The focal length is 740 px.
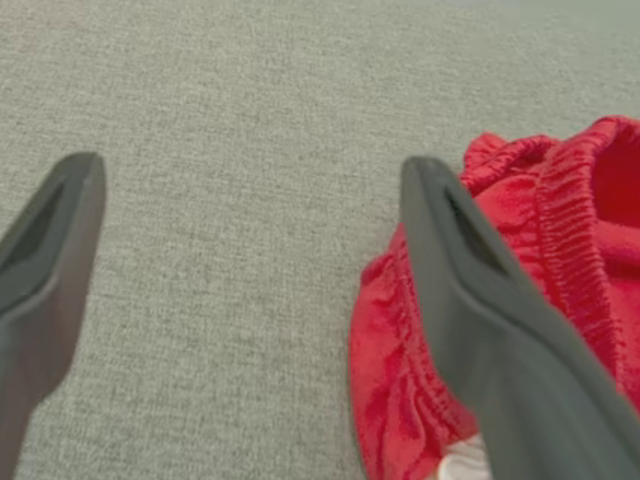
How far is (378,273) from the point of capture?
0.231 metres

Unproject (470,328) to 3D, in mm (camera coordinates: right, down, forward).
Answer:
(15, 9, 80)

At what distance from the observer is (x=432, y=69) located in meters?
0.344

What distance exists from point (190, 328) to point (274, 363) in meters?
0.026

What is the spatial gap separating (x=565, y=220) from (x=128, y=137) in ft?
0.490

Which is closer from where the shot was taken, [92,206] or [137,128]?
[92,206]

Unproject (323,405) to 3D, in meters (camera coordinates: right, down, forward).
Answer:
(0.000, 0.044, 0.206)

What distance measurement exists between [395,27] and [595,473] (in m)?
0.333

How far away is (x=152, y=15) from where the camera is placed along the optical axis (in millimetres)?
329

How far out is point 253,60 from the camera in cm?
31.5

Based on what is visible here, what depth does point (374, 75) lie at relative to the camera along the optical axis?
0.328m

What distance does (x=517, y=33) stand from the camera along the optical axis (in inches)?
15.82

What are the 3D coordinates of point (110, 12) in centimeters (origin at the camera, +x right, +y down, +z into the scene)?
(-9.7, -10.6, 32.4)

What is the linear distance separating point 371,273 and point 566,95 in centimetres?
17.3

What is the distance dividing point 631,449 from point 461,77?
0.294 meters

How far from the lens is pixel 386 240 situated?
25.3cm

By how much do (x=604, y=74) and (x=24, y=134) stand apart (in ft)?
0.930

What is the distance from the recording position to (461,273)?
8.3 centimetres

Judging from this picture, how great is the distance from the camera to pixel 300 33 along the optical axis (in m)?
0.344
